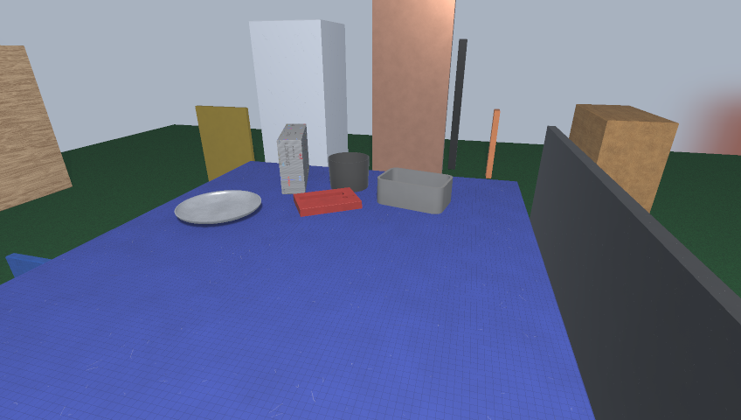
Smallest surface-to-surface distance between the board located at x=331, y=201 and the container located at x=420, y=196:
4.7cm
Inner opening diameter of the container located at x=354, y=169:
10.5cm
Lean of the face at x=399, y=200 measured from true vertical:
0°
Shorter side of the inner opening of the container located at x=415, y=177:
9.5cm
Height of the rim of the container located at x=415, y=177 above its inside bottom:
5.5cm
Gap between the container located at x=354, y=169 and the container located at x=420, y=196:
6.0cm
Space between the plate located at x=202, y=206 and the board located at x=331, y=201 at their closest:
7.5cm
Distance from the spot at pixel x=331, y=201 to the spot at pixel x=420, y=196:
20.4cm
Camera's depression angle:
24°
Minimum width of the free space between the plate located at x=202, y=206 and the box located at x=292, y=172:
6.8cm
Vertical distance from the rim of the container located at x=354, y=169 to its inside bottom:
7.6cm
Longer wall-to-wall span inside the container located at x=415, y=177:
15.1cm
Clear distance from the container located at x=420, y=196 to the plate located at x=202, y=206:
27.1cm
